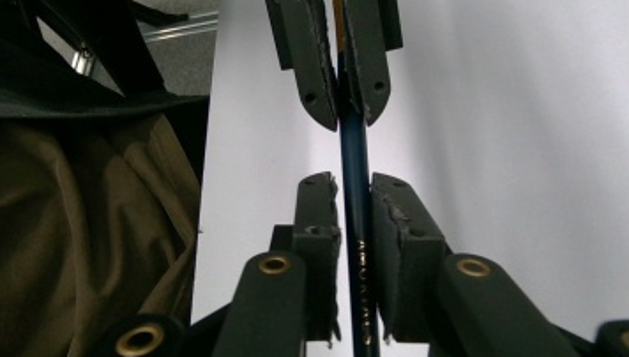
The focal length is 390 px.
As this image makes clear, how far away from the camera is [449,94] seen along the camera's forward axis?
0.729ft

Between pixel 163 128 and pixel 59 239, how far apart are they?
0.14 meters

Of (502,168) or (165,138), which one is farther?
(165,138)

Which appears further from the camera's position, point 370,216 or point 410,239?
point 370,216

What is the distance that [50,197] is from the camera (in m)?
0.28

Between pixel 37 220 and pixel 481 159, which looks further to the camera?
pixel 37 220

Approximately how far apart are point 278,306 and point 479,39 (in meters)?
0.23

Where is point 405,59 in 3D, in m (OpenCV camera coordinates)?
(0.057, -0.074, 0.239)

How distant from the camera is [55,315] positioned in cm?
26.3

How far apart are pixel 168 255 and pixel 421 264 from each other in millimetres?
287

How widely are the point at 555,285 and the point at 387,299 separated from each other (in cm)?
14.0

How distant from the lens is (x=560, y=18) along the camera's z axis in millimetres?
227

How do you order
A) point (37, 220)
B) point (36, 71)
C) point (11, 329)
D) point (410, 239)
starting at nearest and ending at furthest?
point (410, 239) < point (11, 329) < point (37, 220) < point (36, 71)

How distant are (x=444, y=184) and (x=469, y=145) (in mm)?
27

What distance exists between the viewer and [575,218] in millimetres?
181

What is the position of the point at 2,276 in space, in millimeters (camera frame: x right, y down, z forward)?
(-204, 64, 248)

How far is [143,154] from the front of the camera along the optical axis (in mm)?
349

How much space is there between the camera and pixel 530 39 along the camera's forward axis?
0.23 m

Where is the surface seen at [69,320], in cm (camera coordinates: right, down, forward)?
(-17.0, 9.9, 26.5)

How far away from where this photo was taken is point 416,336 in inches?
2.68

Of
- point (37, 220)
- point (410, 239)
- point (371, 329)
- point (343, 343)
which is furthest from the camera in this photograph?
point (37, 220)

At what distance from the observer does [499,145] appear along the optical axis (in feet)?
0.67

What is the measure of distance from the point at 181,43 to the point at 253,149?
110.4 centimetres
